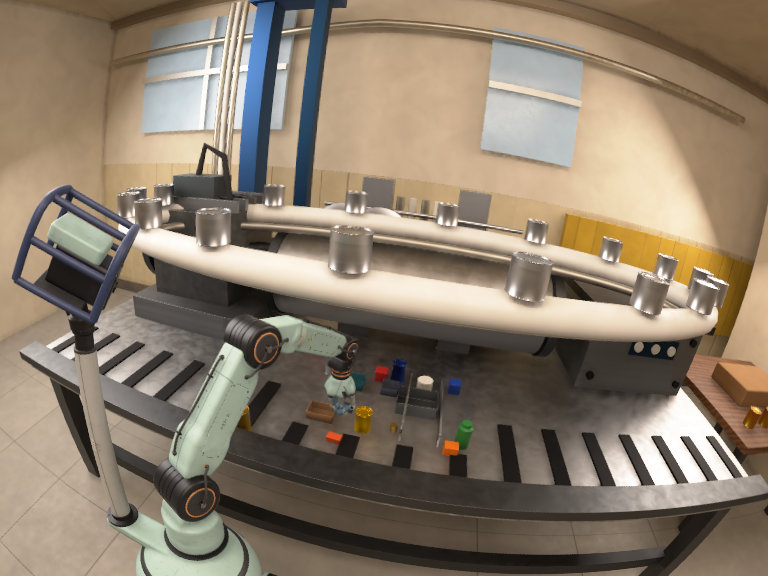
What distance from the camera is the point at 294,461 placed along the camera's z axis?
1.02 metres

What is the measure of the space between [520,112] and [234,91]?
2.37 meters

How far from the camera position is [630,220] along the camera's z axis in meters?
2.86

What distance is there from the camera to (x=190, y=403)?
124.1 centimetres

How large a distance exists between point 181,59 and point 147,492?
3.83m

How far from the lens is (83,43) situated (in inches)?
101.66

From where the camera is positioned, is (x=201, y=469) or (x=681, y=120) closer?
(x=201, y=469)

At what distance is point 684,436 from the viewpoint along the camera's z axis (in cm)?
122.9

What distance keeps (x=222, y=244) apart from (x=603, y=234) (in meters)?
3.07

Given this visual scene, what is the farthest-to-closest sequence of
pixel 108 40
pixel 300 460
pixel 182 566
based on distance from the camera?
pixel 108 40 → pixel 300 460 → pixel 182 566

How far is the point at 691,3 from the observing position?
4.785ft

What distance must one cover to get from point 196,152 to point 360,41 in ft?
6.45

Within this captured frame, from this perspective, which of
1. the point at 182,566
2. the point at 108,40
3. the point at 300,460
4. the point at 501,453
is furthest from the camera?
the point at 108,40

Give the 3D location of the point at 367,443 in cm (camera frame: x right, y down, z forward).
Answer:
(-5.7, 53.4, 120.5)

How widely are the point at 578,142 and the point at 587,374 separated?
2144 mm

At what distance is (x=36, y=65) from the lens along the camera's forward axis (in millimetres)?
2105

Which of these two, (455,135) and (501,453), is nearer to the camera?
(501,453)

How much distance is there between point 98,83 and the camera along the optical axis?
3.05 m

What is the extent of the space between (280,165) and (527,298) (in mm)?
2949

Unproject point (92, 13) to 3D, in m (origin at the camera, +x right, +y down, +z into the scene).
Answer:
(-3.278, -3.086, 2.438)

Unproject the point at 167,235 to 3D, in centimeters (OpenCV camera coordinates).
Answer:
(-73.9, -17.9, 111.7)

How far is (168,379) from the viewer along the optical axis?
4.415 feet

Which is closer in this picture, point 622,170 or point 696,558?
point 696,558
